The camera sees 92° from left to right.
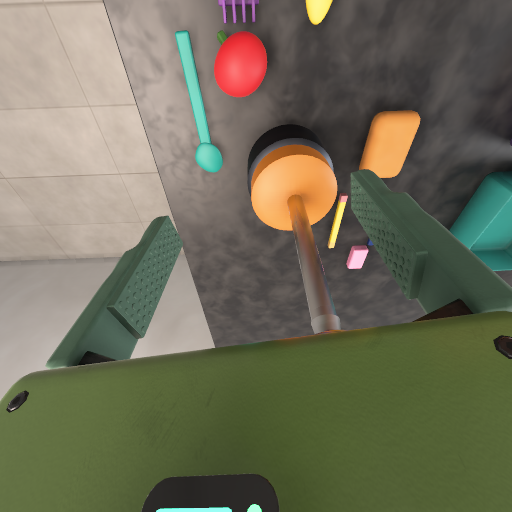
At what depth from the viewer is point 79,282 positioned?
5.247 ft

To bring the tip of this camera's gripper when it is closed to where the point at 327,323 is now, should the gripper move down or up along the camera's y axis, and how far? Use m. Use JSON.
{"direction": "down", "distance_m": 0.075}

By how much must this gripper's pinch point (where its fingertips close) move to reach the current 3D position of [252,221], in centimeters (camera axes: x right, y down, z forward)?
(-0.8, -3.8, 31.0)

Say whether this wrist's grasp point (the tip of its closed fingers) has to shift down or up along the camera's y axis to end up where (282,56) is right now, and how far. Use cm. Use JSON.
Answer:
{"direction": "up", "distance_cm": 20.7}

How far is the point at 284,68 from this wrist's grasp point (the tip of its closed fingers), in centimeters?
25.2

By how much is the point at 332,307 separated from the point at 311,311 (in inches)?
0.64

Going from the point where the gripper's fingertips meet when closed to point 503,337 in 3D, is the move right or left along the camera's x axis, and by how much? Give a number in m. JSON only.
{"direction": "right", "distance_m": 0.038}

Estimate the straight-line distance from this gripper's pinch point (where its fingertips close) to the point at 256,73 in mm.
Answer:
203

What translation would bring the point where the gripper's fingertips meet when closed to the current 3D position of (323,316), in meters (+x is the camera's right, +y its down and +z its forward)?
(0.049, 0.071, 0.037)

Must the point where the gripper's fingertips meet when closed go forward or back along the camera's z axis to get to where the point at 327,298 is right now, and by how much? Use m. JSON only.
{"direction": "forward", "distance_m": 0.049}

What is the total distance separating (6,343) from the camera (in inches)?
51.59

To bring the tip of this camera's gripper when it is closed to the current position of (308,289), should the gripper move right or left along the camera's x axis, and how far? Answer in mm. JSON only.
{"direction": "right", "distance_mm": 43}

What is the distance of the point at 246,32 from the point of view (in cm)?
24.8

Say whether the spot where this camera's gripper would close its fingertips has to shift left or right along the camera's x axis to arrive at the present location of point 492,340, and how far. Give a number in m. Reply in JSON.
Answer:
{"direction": "right", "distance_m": 0.037}

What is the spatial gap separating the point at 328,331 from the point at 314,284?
0.164ft

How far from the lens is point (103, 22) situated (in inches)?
35.71

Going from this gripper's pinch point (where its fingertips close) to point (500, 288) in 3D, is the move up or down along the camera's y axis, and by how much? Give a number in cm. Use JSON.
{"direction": "down", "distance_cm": 3.4}

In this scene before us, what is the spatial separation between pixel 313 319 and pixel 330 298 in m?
0.024

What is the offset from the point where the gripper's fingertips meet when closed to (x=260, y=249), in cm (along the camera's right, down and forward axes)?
(0.8, 1.2, 36.1)

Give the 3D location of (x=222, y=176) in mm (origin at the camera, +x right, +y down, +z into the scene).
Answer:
(-53, -126, 390)
